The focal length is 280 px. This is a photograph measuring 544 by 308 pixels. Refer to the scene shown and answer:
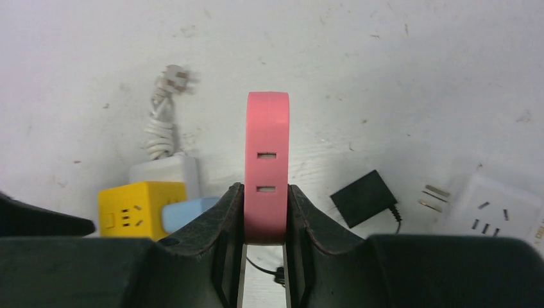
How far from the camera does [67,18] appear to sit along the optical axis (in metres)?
0.44

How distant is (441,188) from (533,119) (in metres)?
0.09

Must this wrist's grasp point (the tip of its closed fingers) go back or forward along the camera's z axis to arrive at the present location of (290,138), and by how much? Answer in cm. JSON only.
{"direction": "forward", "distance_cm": 15.2}

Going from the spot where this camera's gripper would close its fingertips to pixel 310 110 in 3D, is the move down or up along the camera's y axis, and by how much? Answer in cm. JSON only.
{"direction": "up", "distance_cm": 6.5}

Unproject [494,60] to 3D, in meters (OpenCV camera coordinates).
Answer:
(0.203, -0.084, 0.248)

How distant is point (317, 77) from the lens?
299 millimetres

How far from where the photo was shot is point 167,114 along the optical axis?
358 millimetres

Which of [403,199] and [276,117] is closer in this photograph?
[276,117]

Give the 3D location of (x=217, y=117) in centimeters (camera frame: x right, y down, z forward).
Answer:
(-6.2, -4.4, 33.3)

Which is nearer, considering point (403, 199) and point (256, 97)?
point (256, 97)

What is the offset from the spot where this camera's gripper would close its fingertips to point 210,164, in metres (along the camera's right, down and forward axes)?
(-0.067, -0.005, 0.180)

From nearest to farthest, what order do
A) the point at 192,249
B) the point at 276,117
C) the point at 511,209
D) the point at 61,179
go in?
1. the point at 192,249
2. the point at 276,117
3. the point at 511,209
4. the point at 61,179

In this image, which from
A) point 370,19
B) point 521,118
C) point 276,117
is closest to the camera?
point 276,117

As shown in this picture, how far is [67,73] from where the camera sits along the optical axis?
1.405 feet

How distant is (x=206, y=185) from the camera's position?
32.8 centimetres

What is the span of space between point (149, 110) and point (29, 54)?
0.942 feet

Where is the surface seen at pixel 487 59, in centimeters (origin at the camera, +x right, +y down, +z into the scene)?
(19.8, -8.6, 25.0)

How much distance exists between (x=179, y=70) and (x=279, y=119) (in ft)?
0.91

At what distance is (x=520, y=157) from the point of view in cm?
23.4

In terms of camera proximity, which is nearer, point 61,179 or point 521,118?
point 521,118

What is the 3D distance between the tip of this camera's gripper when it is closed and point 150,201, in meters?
0.14

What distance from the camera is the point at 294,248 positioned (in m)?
0.10

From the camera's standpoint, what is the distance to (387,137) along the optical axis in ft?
0.89

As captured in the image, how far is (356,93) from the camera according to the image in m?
0.28

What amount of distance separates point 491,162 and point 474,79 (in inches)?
3.01

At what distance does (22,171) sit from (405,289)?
57.5 centimetres
